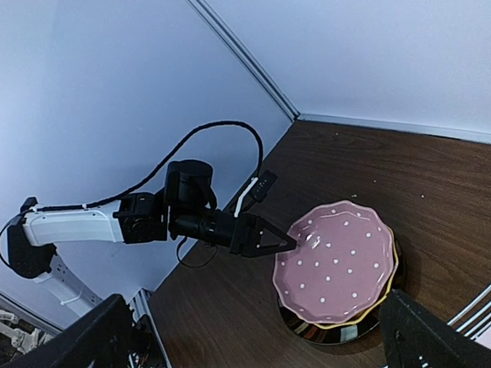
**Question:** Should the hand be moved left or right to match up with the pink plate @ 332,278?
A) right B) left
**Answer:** A) right

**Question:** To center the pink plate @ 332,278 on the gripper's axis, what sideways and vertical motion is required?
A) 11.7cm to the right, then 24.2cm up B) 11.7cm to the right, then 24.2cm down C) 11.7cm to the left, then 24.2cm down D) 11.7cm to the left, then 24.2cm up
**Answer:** B) 11.7cm to the right, then 24.2cm down

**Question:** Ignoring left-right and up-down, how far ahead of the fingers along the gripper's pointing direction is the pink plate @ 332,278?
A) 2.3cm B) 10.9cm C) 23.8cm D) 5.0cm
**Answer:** C) 23.8cm

